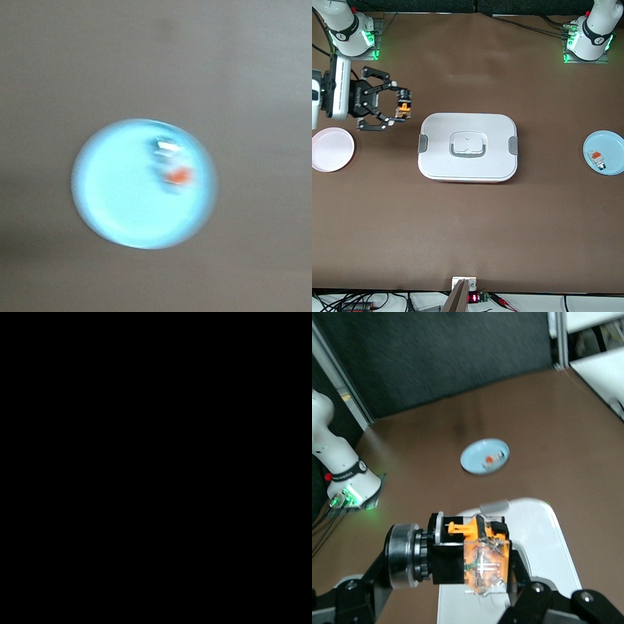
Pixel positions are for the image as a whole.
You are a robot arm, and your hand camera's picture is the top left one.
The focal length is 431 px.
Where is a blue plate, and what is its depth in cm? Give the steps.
Pixel: (143, 183)
Opposite edges: (73, 166), (215, 201)
Span in the image = sqrt((215 - 73)^2 + (201 - 166)^2) = 146 px
True span: about 20.9 cm
Distance = focal length * true span / span in the image = 431 * 20.9 / 146 = 61.7 cm
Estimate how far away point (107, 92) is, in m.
0.588
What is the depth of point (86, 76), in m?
0.582
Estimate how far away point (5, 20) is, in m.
0.557
